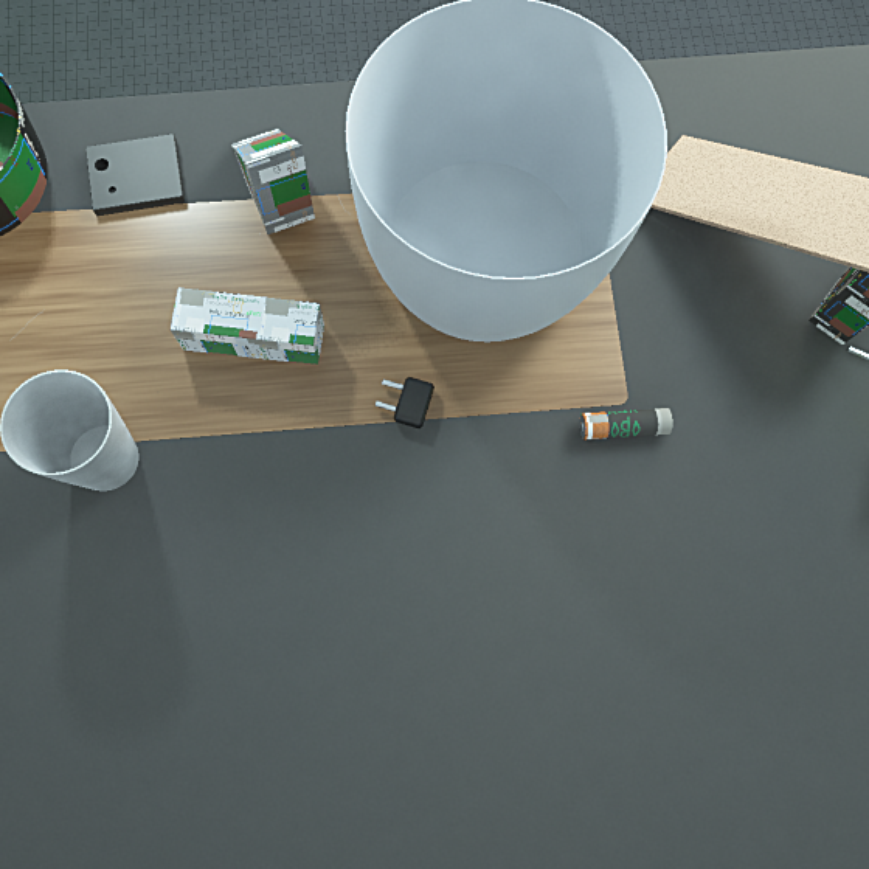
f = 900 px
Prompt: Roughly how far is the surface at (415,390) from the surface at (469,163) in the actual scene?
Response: Around 217 mm.

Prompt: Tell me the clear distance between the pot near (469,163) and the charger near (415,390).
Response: Around 42 mm.

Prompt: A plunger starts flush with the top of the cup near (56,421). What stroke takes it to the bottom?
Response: Around 99 mm.

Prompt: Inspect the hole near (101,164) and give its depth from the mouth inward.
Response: Around 9 mm.

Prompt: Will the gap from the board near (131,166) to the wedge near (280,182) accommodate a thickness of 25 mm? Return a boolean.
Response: True

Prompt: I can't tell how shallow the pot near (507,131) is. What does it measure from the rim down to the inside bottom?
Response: Around 169 mm.

